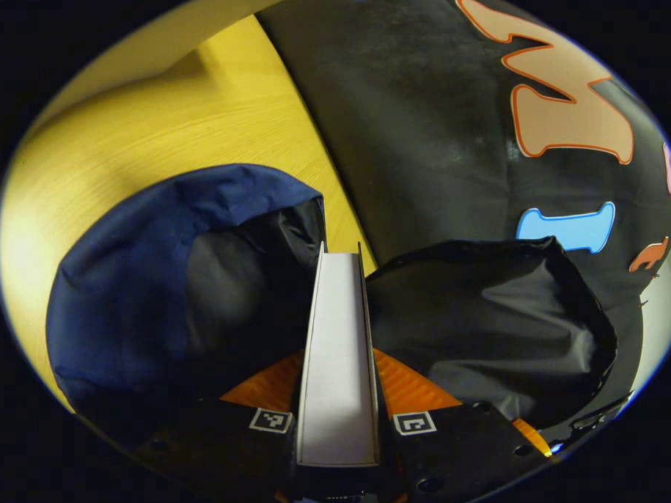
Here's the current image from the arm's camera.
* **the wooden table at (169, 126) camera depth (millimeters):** 126
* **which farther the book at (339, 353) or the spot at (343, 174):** spot at (343, 174)
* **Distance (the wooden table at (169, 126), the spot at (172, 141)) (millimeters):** 17
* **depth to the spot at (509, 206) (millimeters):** 322
